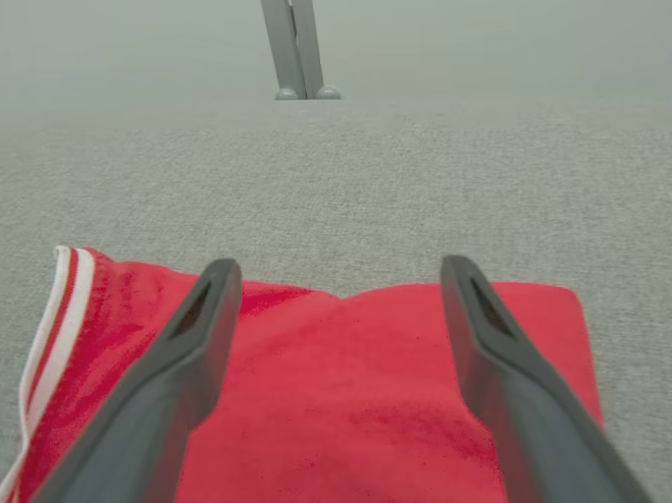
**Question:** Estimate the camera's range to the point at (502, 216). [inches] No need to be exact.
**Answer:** 11 inches.

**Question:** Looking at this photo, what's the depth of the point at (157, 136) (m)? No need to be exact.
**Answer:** 0.40 metres.

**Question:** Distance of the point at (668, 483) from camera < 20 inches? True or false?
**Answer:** True.

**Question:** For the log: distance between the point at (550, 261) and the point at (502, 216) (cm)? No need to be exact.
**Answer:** 4 centimetres.

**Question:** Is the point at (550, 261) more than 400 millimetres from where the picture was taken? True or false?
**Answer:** False.

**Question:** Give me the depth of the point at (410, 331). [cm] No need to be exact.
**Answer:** 19 centimetres.

